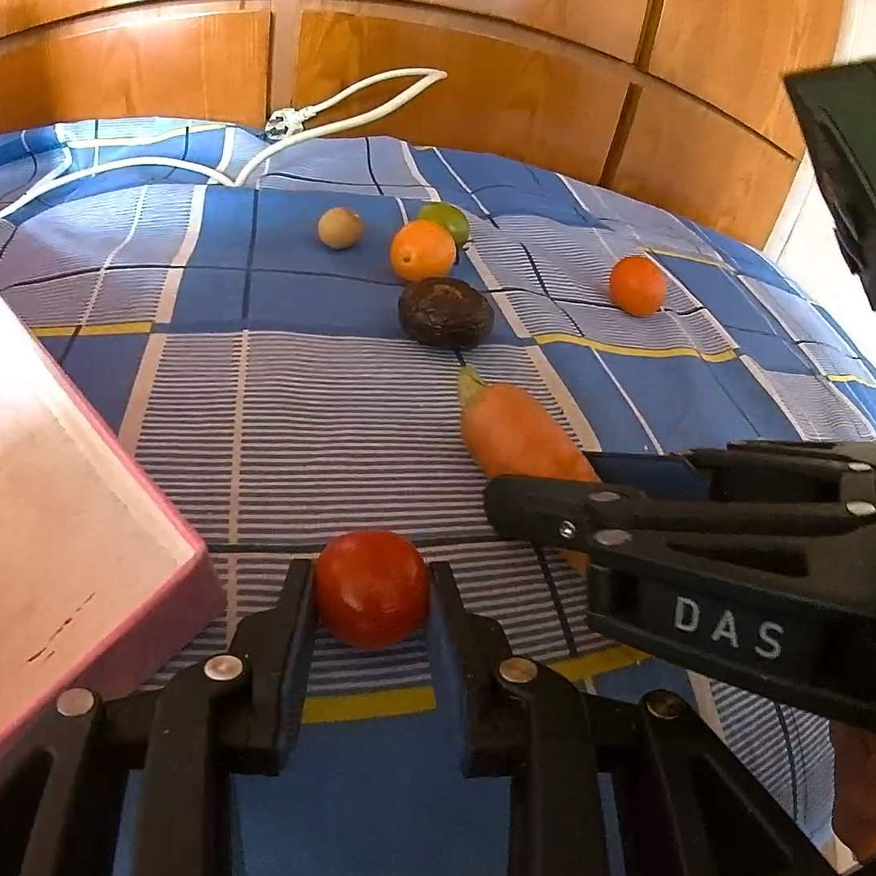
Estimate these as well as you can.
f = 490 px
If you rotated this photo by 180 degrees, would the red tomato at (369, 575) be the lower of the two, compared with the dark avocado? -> No
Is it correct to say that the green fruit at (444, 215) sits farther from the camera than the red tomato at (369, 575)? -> Yes
